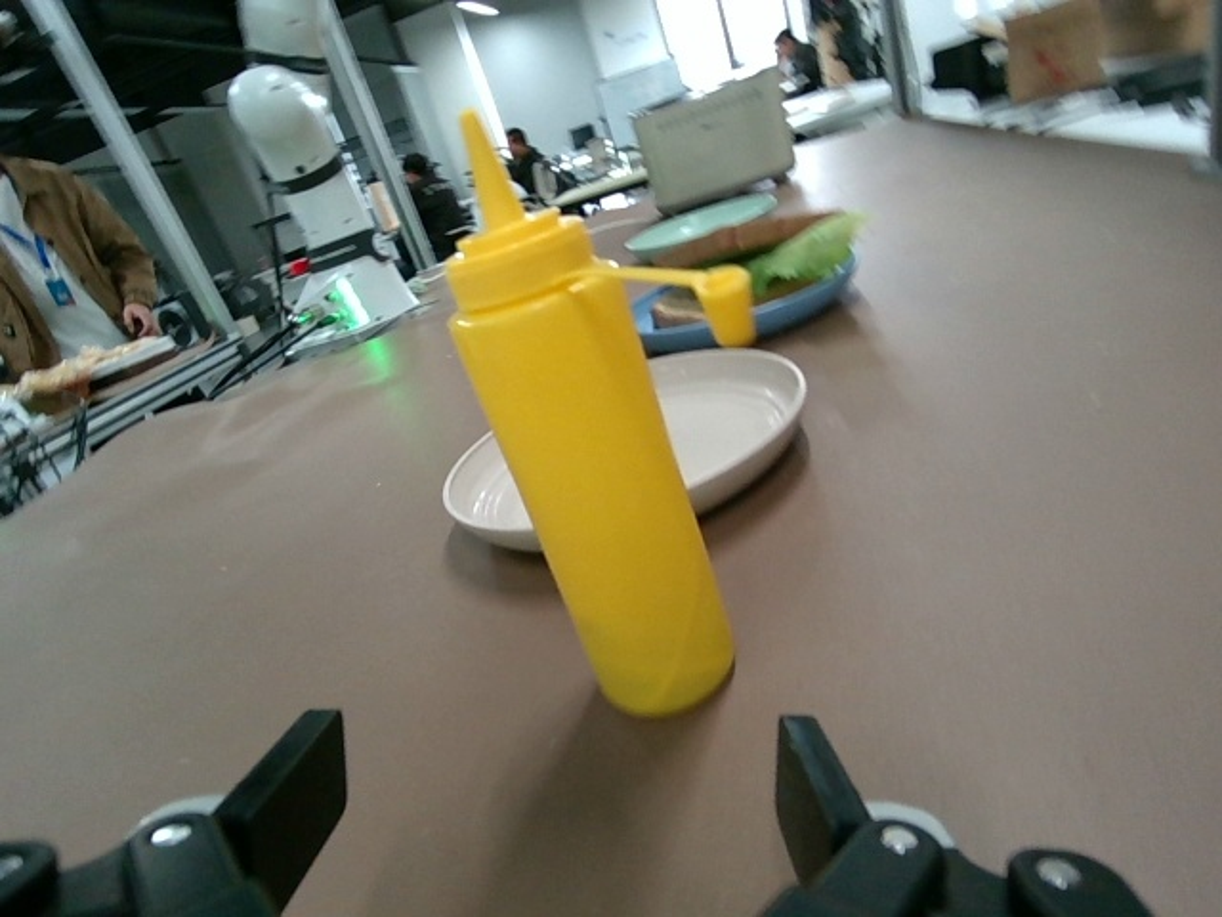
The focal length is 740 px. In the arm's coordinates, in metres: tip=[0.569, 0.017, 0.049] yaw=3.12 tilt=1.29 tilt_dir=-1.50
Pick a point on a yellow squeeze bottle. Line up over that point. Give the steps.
Yellow squeeze bottle: at (541, 325)
Going straight down, the gripper lands at: (633, 878)
Error right in the picture ≈ 0.018 m (measured parallel to the ground, though from here the point appears left of the landing spot)
Error up in the picture ≈ 0.049 m
Picture right, in the arm's axes = (cos(yaw), sin(yaw)) = (cos(3.12), sin(3.12)) = (-1.000, 0.022)
Picture up, in the arm's axes = (-sin(yaw), cos(yaw)) = (-0.022, -1.000)
Move = error right * picture right + error up * picture up = 0.018 * (-1.000, 0.022) + 0.049 * (-0.022, -1.000) = (-0.019, -0.049) m
Goal = tip + move = (0.569, 0.017) + (-0.019, -0.049) = (0.550, -0.032) m
Distance to move = sqrt((-0.019)^2 + (-0.049)^2) = 0.053 m
Lined up to begin with (within 0.02 m)? 0.053 >= 0.02, so no
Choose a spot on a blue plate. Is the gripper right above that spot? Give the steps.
Blue plate: at (812, 300)
Going straight down, the gripper lands at: (633, 878)
Error right in the picture ≈ 0.151 m
Error up in the picture ≈ 0.387 m
Picture right, in the arm's axes = (cos(yaw), sin(yaw)) = (cos(3.12), sin(3.12)) = (-1.000, 0.022)
Picture up, in the arm's axes = (-sin(yaw), cos(yaw)) = (-0.022, -1.000)
Move = error right * picture right + error up * picture up = 0.151 * (-1.000, 0.022) + 0.387 * (-0.022, -1.000) = (-0.160, -0.384) m
Goal = tip + move = (0.569, 0.017) + (-0.160, -0.384) = (0.409, -0.367) m
Distance to move = sqrt((-0.160)^2 + (-0.384)^2) = 0.416 m
Lined up (within 0.02 m)? 0.416 >= 0.02, so no
